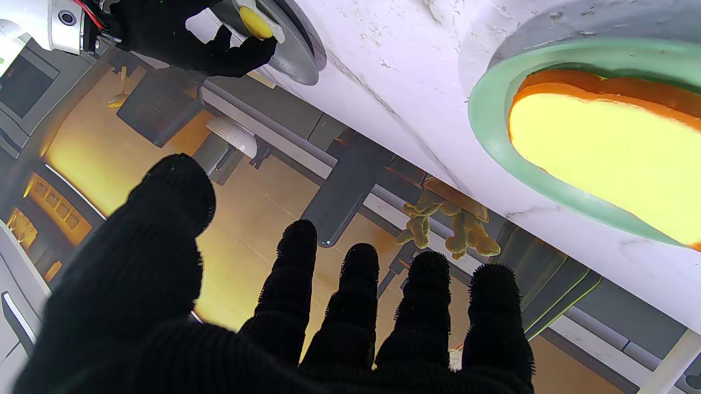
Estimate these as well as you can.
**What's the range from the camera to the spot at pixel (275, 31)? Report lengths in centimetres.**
It's roughly 34.8 cm from the lens.

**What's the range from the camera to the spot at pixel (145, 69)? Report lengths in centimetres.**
It's roughly 78.2 cm from the lens.

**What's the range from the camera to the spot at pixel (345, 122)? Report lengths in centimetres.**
It's roughly 55.5 cm from the lens.

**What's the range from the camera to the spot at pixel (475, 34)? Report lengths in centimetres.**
It's roughly 18.2 cm from the lens.

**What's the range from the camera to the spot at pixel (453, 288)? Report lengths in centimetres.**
It's roughly 48.8 cm from the lens.

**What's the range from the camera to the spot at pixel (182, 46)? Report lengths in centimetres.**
It's roughly 31.9 cm from the lens.

